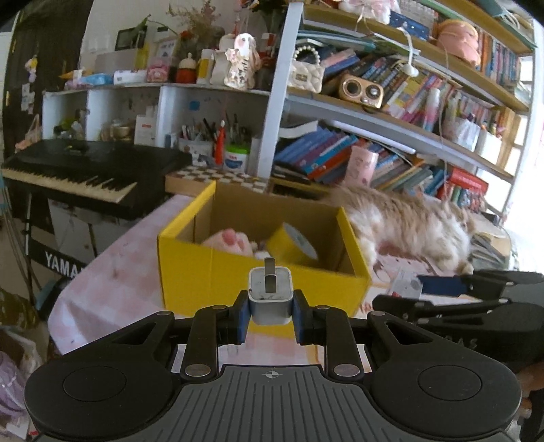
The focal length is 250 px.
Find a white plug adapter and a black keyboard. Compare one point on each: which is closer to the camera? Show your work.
White plug adapter: at (269, 299), depth ≈ 11.7 cm
Black keyboard: at (85, 173), depth ≈ 61.4 cm
Depths: 11.7 < 61.4
Answer: white plug adapter
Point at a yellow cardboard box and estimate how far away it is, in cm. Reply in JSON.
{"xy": [238, 279], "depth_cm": 26.6}
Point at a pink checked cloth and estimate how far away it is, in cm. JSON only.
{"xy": [112, 272], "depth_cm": 34.1}
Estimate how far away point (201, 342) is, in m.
0.07
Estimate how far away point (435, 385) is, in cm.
4.6
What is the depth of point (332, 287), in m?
0.26
